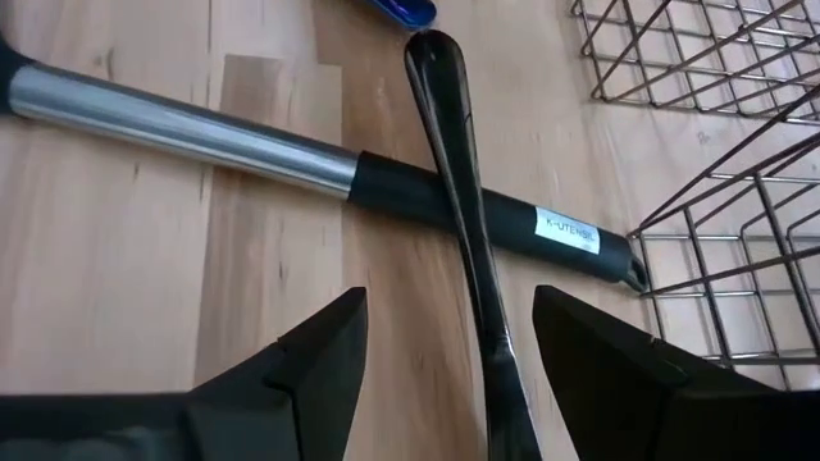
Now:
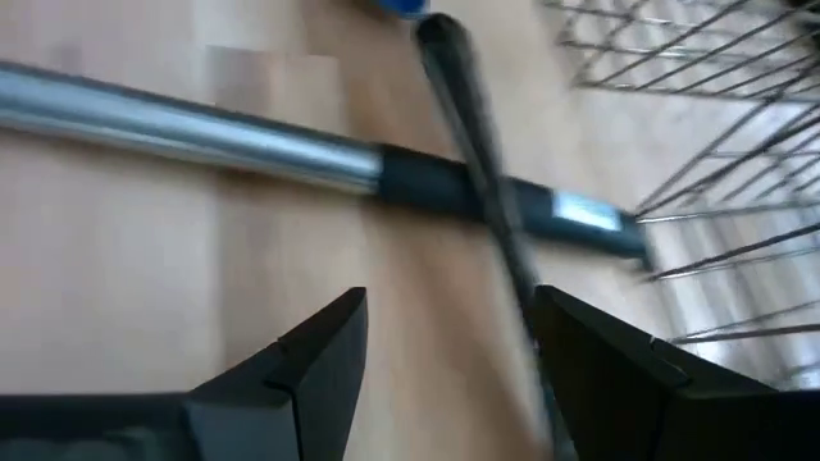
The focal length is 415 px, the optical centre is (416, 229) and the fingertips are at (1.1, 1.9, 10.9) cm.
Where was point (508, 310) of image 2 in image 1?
[472, 323]
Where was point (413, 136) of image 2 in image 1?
[402, 146]
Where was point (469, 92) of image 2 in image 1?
[456, 107]
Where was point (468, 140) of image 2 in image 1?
[444, 153]
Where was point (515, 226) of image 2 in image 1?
[487, 240]
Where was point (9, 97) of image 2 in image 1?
[49, 97]
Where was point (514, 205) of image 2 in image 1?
[483, 220]
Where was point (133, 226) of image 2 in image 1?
[136, 217]
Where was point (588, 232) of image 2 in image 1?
[566, 252]
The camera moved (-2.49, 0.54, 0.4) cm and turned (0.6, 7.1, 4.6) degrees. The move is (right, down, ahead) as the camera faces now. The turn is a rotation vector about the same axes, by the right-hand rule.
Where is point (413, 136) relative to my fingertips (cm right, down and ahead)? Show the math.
Match in image 1: (402, 146)
Lens distortion: small
Corrected for the turn = (402, 146) rotated by (-0.6, -7.1, -4.6) degrees = (344, 153)
Shift in x = 344 − 413 = -69 px
Pixels from centre = 344 − 416 = -72 px
Depth = (focal length × move right − pixels from centre × move ahead) ÷ shift = (415 × (-2.49) − (-72) × 0.4) ÷ (-69) = (-1033.35 − (-28.8)) ÷ (-69) = -1004.55 ÷ (-69) = 14.6 cm
Right of the camera = (x − centre x) × depth ÷ focal length = (413 − 416) × 14.6 ÷ 415 = -0.1 cm
Down from the camera = (y − centre y) × depth ÷ focal length = (136 − 229) × 14.6 ÷ 415 = -3.3 cm
From the fingertips = (right, down, depth) − fingertips = (-0.1, -3.3, 14.6) − (1.1, 1.9, 10.9) = (-1.2, -5.2, 3.7) cm
Between the fingers? no
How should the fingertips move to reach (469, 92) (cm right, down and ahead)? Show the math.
Match in image 1: (456, 107)
Lens distortion: small
Corrected for the turn = (456, 107) rotated by (-0.6, -7.1, -4.6) degrees = (395, 111)
Shift in x = 395 − 469 = -74 px
Pixels from centre = 395 − 416 = -21 px
Depth = (focal length × move right − pixels from centre × move ahead) ÷ shift = (415 × (-2.49) − (-21) × 0.4) ÷ (-74) = (-1033.35 − (-8.4)) ÷ (-74) = -1024.95 ÷ (-74) = 13.9 cm
Right of the camera = (x − centre x) × depth ÷ focal length = (469 − 416) × 13.9 ÷ 415 = 1.8 cm
Down from the camera = (y − centre y) × depth ÷ focal length = (92 − 229) × 13.9 ÷ 415 = -4.6 cm
From the fingertips = (right, down, depth) − fingertips = (1.8, -4.6, 13.9) − (1.1, 1.9, 10.9) = (0.7, -6.5, 3.0) cm
Between the fingers? no
